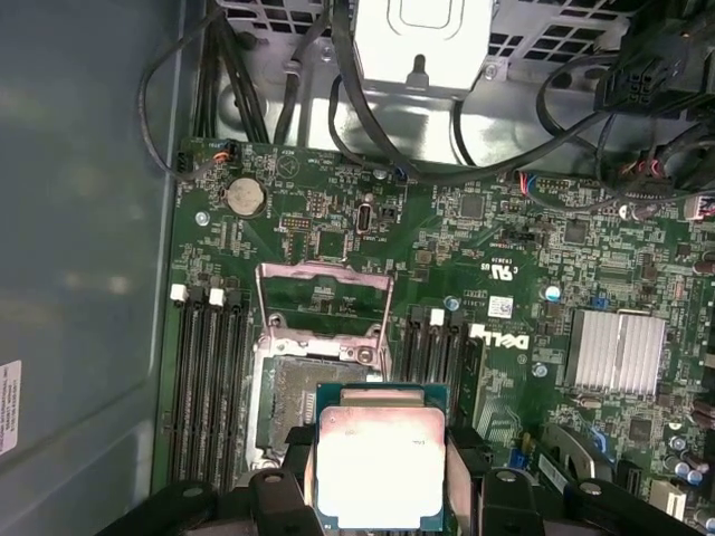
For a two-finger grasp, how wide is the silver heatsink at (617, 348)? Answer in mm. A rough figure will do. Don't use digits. forty-eight millimetres
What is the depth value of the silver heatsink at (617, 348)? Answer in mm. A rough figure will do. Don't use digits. two hundred thirty-six millimetres
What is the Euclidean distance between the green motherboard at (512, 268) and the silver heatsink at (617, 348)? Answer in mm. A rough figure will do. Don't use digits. seventy millimetres
